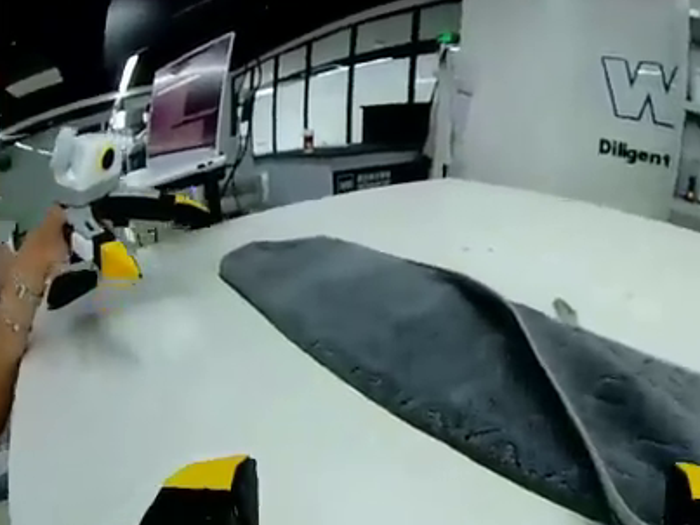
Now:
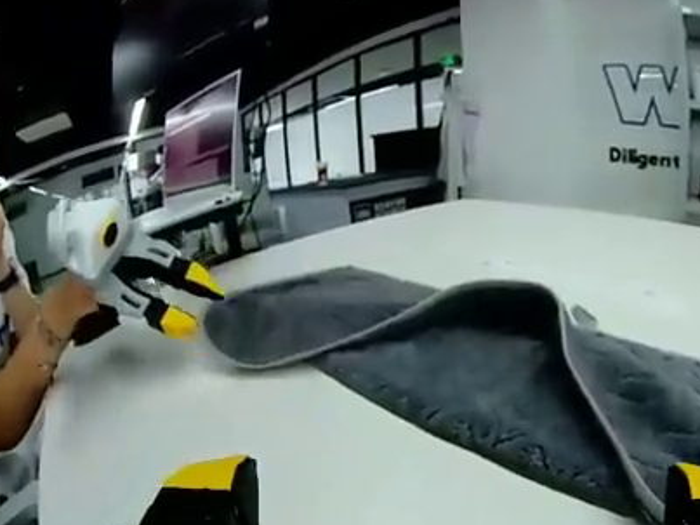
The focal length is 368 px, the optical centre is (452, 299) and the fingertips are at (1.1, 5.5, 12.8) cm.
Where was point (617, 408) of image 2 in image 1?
[592, 409]
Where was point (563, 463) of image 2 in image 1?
[535, 462]
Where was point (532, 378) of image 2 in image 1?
[507, 372]
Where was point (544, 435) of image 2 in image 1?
[517, 432]
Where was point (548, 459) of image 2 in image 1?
[520, 457]
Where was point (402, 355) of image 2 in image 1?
[377, 338]
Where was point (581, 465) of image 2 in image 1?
[553, 465]
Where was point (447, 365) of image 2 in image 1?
[422, 352]
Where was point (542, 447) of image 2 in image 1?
[515, 444]
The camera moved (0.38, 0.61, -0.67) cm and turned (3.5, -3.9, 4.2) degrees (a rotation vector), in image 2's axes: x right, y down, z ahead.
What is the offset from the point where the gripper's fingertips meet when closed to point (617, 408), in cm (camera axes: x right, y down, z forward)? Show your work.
In image 1: (592, 409)
Lens distortion: too large to triangulate
Depth by eye: about 19.7 cm
Right of the camera: about 9.8 cm
Down from the camera: about 6.4 cm
Offset = (right, down, depth) - fingertips = (9.8, 6.4, 19.7) - (1.1, 5.5, 12.8) = (8.7, 0.9, 6.9) cm
Between the fingers? no
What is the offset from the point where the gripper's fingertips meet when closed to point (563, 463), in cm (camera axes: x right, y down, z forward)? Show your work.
In image 1: (535, 462)
Lens distortion: too large to triangulate
Depth by eye: about 17.6 cm
Right of the camera: about 5.9 cm
Down from the camera: about 8.7 cm
Offset = (right, down, depth) - fingertips = (5.9, 8.7, 17.6) - (1.1, 5.5, 12.8) = (4.8, 3.2, 4.8) cm
Between the fingers? no
